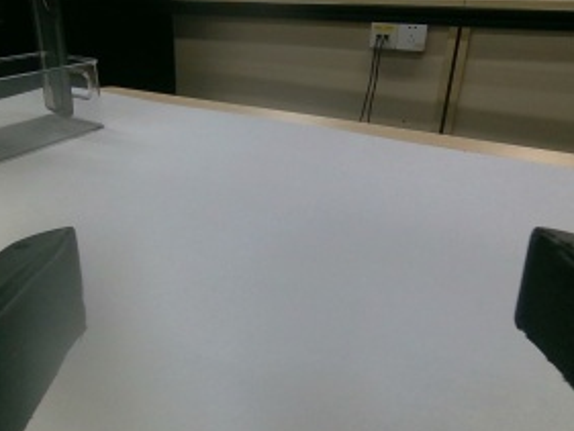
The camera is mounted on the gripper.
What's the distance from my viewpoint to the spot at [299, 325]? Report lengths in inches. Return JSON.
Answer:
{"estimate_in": 8.7}
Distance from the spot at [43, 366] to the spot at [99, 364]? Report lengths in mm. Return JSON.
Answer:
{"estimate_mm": 138}
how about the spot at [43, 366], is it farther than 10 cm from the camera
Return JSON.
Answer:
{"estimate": false}
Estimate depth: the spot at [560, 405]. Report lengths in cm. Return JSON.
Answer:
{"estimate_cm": 18.3}
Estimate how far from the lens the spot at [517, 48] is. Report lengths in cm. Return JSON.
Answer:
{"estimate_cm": 135.7}
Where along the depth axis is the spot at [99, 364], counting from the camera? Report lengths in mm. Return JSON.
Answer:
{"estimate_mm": 196}
